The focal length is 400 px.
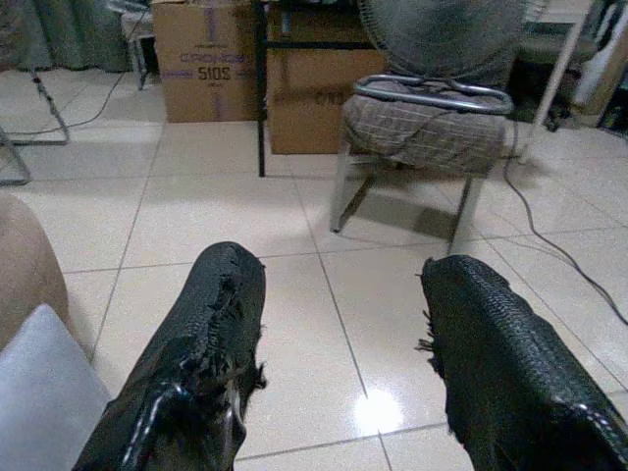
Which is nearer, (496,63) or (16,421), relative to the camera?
(16,421)

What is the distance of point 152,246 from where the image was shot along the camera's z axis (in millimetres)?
1158

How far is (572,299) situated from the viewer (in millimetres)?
1034

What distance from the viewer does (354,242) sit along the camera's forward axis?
1199 mm

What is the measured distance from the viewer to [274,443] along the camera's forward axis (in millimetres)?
722

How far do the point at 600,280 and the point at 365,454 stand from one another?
845 mm

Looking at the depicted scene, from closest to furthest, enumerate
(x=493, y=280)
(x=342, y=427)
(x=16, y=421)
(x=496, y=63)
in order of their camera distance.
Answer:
(x=493, y=280) < (x=16, y=421) < (x=342, y=427) < (x=496, y=63)

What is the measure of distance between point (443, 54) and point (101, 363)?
1070 millimetres

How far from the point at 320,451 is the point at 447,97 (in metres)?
0.869

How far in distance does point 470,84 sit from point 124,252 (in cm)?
109.9

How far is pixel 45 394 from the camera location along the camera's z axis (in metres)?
0.416

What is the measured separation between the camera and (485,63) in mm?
988

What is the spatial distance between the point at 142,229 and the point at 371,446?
0.898 m

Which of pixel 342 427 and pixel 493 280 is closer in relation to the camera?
pixel 493 280

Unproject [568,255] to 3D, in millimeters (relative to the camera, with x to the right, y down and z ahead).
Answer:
(761, 71, 1184)

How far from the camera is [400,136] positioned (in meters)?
0.962

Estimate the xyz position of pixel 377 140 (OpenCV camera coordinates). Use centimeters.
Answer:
(15.9, -22.3, 98.2)

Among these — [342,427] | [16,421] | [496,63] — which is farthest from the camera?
[496,63]

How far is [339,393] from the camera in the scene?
0.804m

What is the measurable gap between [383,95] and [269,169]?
661 millimetres

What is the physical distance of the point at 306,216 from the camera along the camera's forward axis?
130.6cm

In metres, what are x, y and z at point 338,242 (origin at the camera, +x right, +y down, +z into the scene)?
(0.076, 0.033, 1.197)

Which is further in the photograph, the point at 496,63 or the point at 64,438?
the point at 496,63
